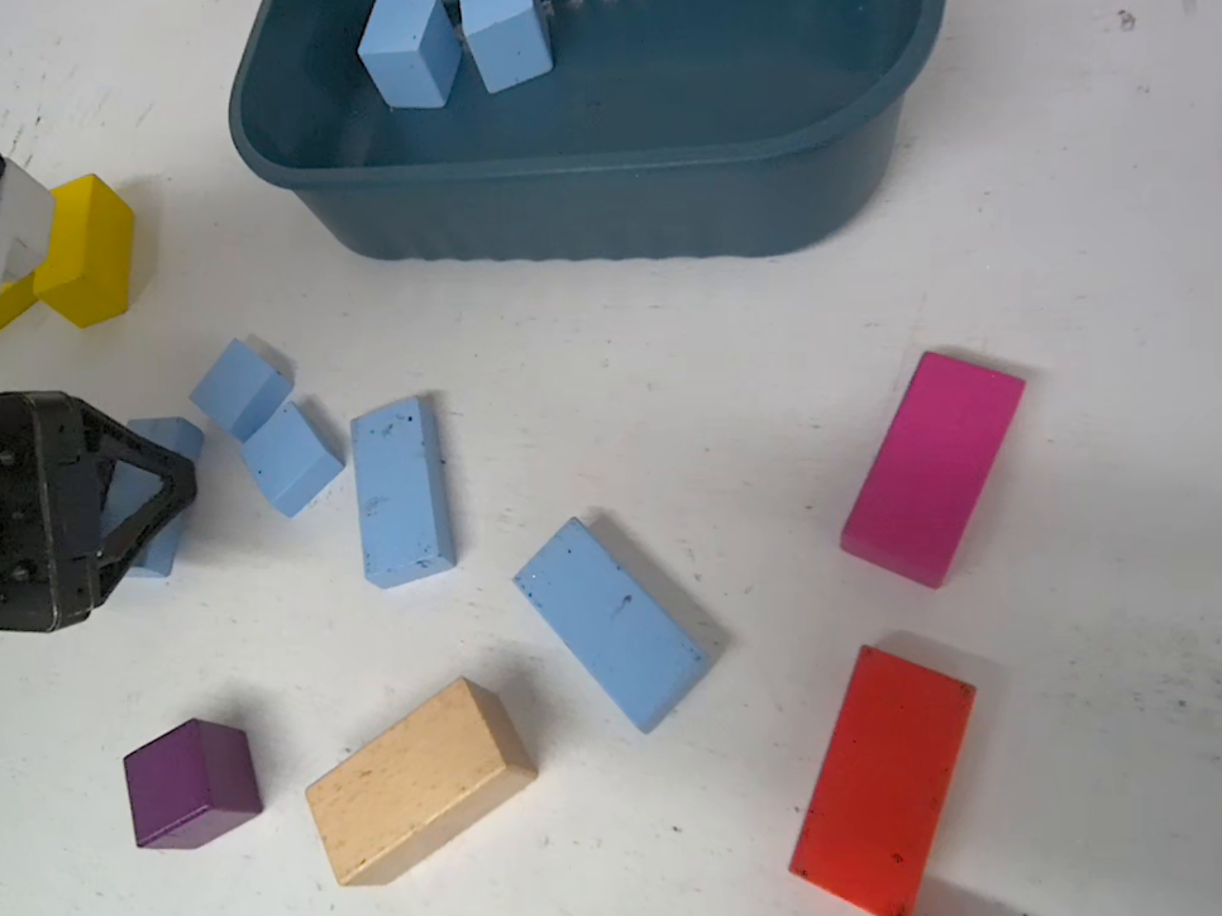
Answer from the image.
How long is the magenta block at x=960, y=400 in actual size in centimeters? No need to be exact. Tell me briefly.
About 6 cm.
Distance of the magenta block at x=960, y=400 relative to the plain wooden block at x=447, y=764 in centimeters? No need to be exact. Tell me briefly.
roughly 18 cm
